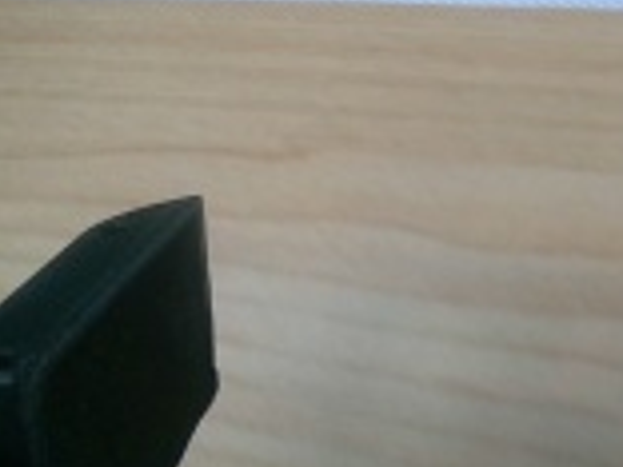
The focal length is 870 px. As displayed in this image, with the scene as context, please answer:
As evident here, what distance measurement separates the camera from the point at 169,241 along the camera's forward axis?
0.302 feet

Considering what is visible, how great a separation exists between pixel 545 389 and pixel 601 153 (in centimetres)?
5.0

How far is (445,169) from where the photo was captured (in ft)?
0.558

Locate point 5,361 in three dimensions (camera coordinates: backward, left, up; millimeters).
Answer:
(-71, 23, -10)

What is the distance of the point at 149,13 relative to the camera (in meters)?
0.220

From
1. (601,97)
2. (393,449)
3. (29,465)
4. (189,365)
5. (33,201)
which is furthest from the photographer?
(33,201)

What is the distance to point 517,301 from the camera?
150 mm

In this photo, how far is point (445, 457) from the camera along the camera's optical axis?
139 millimetres

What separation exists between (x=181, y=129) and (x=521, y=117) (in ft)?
0.242

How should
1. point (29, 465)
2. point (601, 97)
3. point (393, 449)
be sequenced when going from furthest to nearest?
point (601, 97), point (393, 449), point (29, 465)

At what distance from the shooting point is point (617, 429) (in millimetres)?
133

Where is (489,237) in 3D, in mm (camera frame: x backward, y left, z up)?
(-159, -33, -1)

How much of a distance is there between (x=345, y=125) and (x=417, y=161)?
0.062ft

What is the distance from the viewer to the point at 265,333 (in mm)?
161

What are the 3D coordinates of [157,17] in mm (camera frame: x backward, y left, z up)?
(-219, 36, 53)

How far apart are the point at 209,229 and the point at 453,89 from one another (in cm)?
5.8

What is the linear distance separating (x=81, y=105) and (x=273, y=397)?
9.1 cm

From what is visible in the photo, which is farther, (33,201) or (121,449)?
(33,201)

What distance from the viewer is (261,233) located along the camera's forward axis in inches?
6.84

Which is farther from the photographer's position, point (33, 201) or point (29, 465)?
point (33, 201)

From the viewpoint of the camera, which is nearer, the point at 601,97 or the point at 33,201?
the point at 601,97

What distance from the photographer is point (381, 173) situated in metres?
0.174

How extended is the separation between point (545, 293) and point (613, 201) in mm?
23
